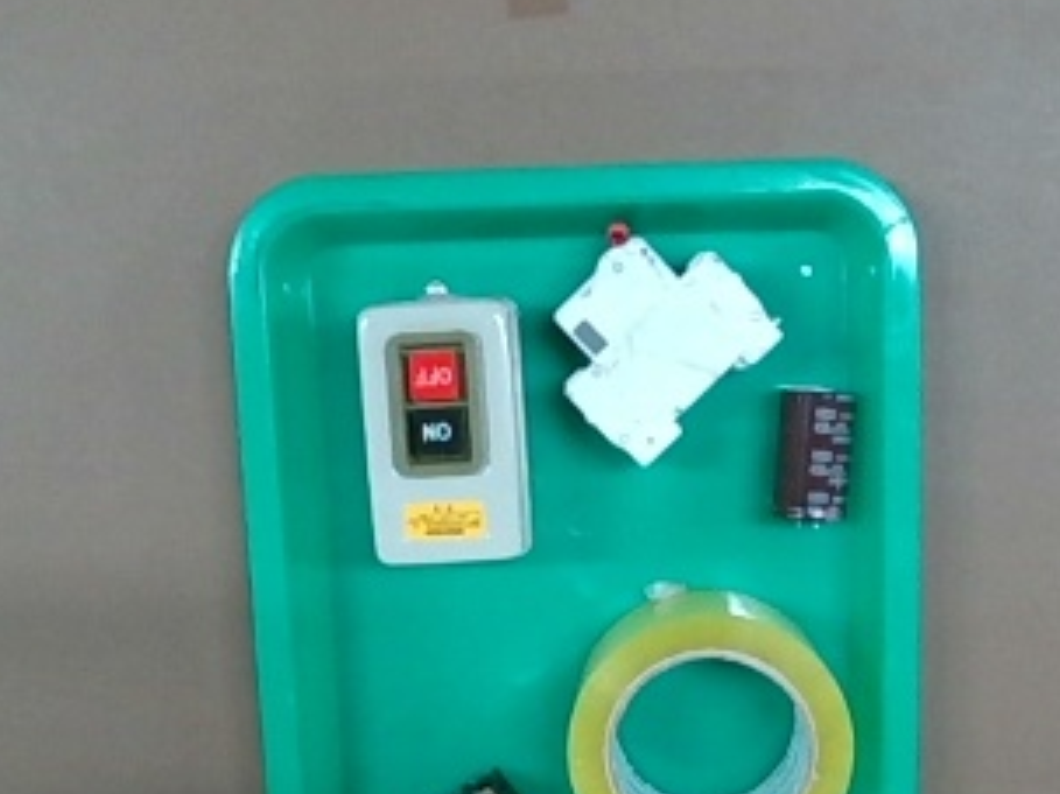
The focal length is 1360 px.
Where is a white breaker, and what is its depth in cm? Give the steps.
Position in the image: (652, 348)
Opposite edges: (577, 407), (725, 263)
Apparent size = √((725 − 577)² + (407 − 263)²) = 206 px
True size ≈ 7.7 cm
Distance from the camera = focal length × true size ÷ apparent size = 1360 × 7.7 ÷ 206 = 50.8 cm
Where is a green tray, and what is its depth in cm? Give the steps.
Position in the image: (330, 736)
Opposite edges: (248, 590), (923, 568)
Apparent size = √((923 − 248)² + (590 − 568)²) = 675 px
True size ≈ 26.5 cm
Distance from the camera = focal length × true size ÷ apparent size = 1360 × 26.5 ÷ 675 = 53.4 cm
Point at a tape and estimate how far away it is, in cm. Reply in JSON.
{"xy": [711, 746], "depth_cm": 57.4}
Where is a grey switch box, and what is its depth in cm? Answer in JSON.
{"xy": [446, 431], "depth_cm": 50.1}
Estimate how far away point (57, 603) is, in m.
0.566
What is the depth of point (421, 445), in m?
0.502
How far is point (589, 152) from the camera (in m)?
0.532
